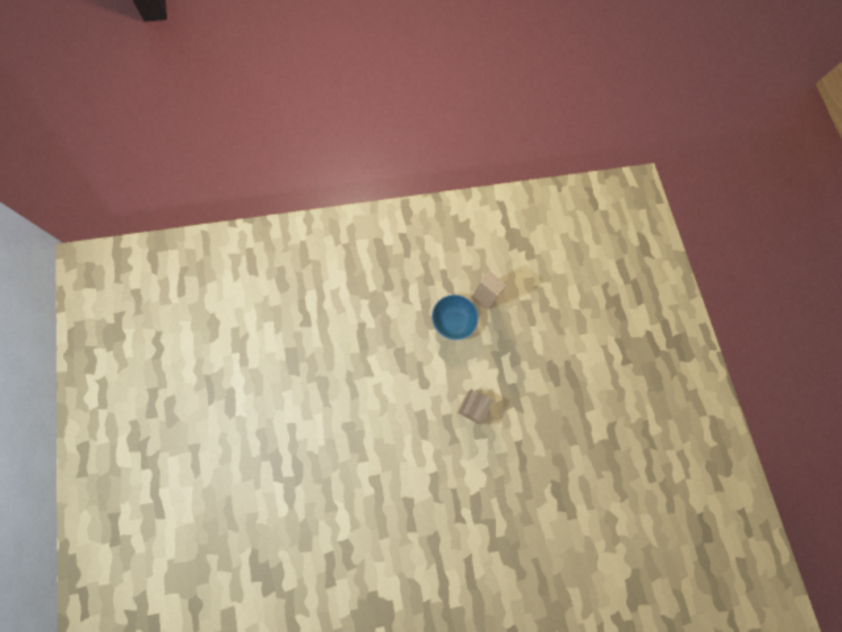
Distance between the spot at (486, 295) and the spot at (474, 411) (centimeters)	20
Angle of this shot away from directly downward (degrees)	16
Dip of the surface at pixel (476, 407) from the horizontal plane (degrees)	0
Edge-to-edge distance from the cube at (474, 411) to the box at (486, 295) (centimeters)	16
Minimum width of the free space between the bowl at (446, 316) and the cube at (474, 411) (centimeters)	9
